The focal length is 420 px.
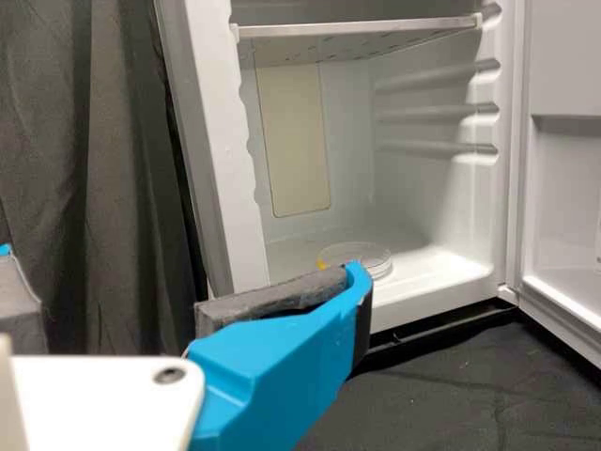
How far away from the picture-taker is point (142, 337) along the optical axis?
74.2 cm

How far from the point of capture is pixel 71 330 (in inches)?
28.48

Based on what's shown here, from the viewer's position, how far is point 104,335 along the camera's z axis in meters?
0.732

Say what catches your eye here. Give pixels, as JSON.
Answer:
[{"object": "round clear dish", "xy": [356, 256]}]

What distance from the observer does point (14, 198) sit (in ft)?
2.120

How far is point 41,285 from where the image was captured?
67.6 cm

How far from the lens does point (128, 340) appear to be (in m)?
0.734

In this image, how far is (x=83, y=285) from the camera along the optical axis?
70.8cm
